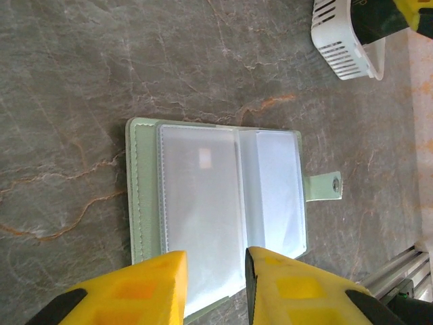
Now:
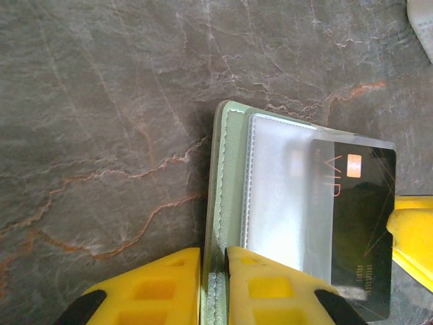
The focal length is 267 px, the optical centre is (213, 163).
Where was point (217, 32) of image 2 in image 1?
[137, 65]
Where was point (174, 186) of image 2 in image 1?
[104, 184]
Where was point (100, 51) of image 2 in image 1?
[38, 85]
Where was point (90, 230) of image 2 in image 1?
[35, 219]
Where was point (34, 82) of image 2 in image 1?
out of view
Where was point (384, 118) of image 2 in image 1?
[295, 124]
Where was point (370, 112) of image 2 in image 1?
[281, 120]
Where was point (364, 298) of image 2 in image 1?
hidden
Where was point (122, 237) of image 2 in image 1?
[61, 224]
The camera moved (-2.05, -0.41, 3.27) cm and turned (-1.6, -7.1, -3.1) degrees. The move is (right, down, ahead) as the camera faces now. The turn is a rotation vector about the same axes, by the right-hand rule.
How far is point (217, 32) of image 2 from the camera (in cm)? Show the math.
In image 1: (137, 65)
Lens distortion: small
Corrected for the turn = (137, 65) rotated by (1.6, 7.1, 3.1) degrees = (177, 56)
Parallax in x = 177 - 217 = -40 px
Pixels from centre = 177 - 213 = -36 px
Depth = (focal length * move right - pixels from centre * move ahead) / parallax = (267 * (-2.05) - (-36) * 3.27) / (-40) = (-547.35 - (-117.72)) / (-40) = -429.63 / (-40) = 10.7 cm
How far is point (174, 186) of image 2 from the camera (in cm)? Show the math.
In image 1: (104, 184)
Lens distortion: small
Corrected for the turn = (104, 184) rotated by (1.6, 7.1, 3.1) degrees = (140, 171)
Parallax in x = 140 - 174 = -34 px
Pixels from centre = 140 - 213 = -73 px
Depth = (focal length * move right - pixels from centre * move ahead) / parallax = (267 * (-2.05) - (-73) * 3.27) / (-34) = (-547.35 - (-238.71)) / (-34) = -308.64 / (-34) = 9.1 cm
